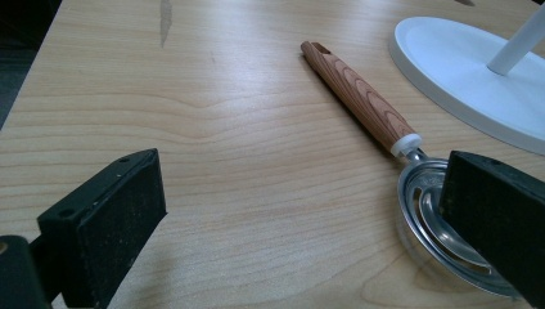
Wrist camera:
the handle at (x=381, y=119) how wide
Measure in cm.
1.9 cm
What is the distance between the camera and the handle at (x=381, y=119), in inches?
6.6 in
